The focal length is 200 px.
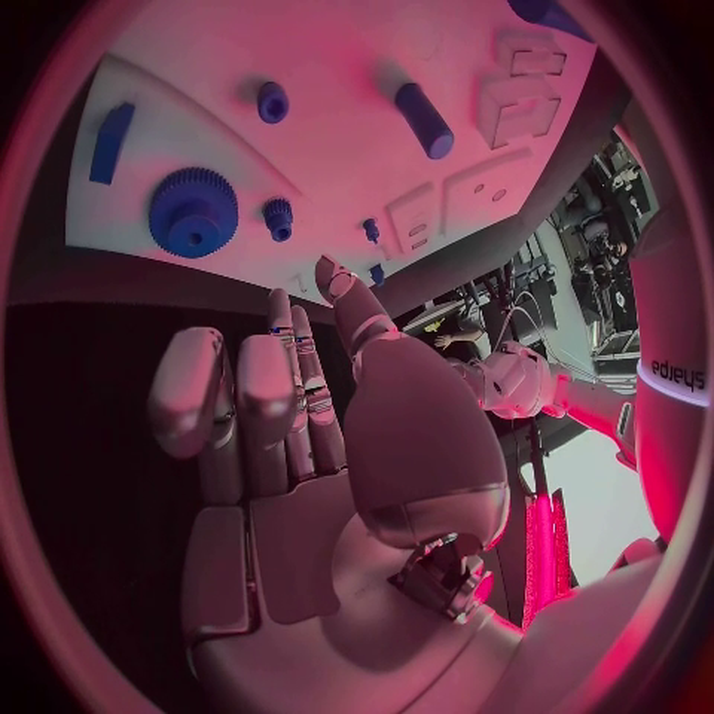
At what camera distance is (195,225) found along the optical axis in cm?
8.9

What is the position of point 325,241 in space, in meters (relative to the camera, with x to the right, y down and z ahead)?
(-0.028, -0.098, 0.198)

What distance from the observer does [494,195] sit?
0.182 meters

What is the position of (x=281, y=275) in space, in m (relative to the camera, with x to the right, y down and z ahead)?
(-0.082, -0.077, 0.223)

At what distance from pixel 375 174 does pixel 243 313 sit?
0.245m

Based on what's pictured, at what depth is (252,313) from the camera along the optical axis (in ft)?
0.966

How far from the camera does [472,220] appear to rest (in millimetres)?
235

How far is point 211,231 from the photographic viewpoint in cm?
9.9

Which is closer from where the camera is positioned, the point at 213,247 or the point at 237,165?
the point at 237,165

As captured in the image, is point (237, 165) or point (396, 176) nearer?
point (237, 165)

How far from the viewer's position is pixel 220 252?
0.145 meters

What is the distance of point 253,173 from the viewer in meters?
0.098

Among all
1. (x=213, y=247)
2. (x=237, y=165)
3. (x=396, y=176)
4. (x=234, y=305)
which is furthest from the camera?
(x=234, y=305)

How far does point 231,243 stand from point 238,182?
0.055m

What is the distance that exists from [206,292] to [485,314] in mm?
1572

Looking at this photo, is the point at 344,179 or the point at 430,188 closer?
the point at 344,179

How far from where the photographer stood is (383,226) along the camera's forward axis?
207 millimetres

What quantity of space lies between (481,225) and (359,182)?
24.0cm

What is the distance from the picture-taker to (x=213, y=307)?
0.228 meters

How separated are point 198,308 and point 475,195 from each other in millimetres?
355

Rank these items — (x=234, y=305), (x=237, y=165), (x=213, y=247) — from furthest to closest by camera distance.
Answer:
(x=234, y=305) → (x=213, y=247) → (x=237, y=165)

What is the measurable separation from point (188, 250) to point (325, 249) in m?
0.141

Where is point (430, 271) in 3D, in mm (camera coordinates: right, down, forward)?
(171, -148, 399)
